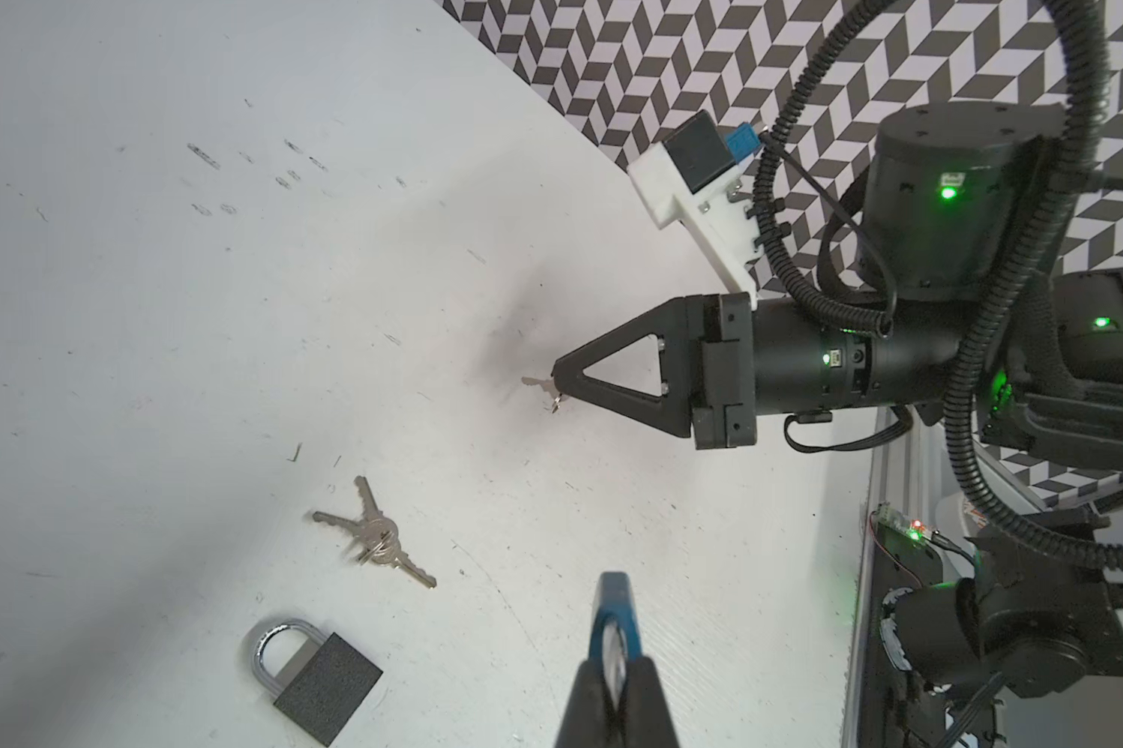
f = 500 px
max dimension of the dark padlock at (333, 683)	5.1 cm
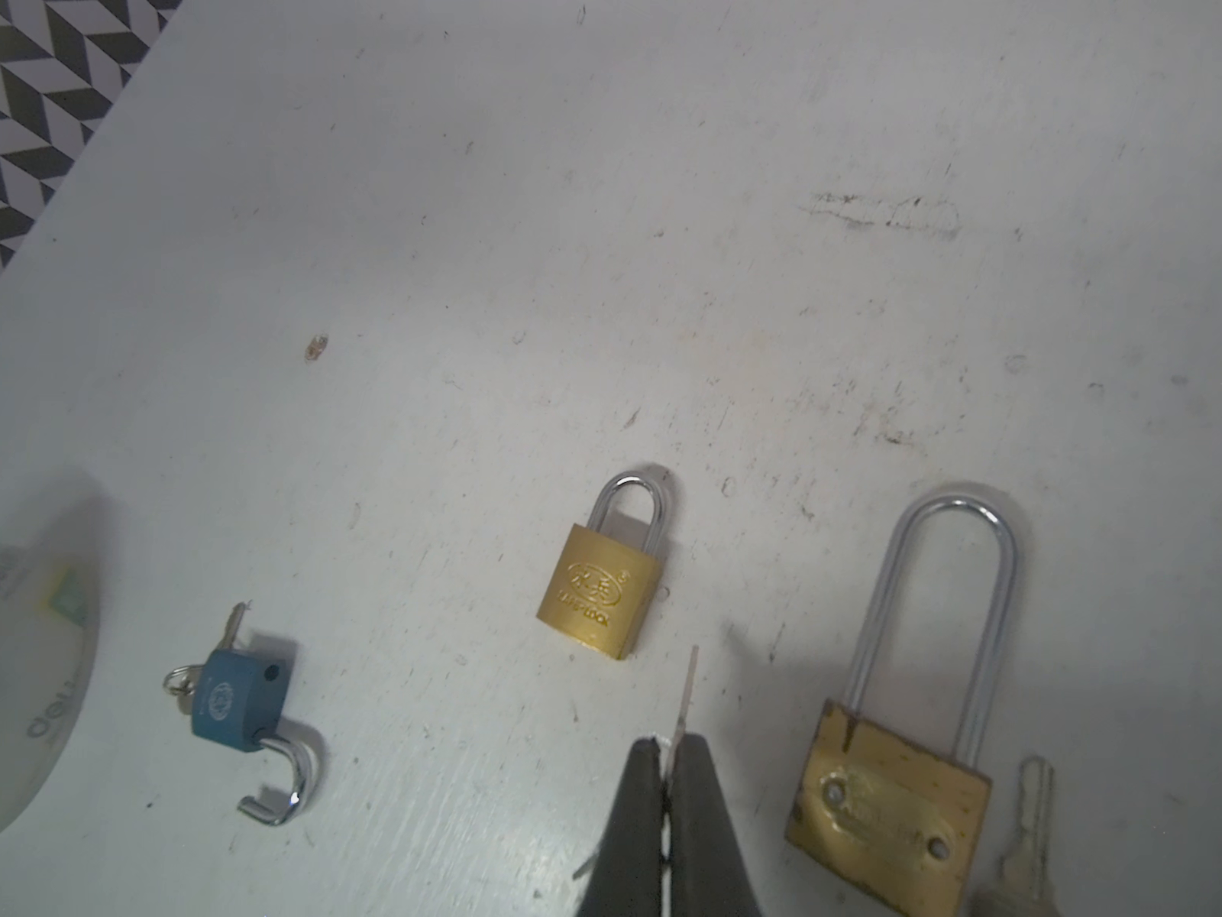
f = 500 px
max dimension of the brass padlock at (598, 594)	4.4 cm
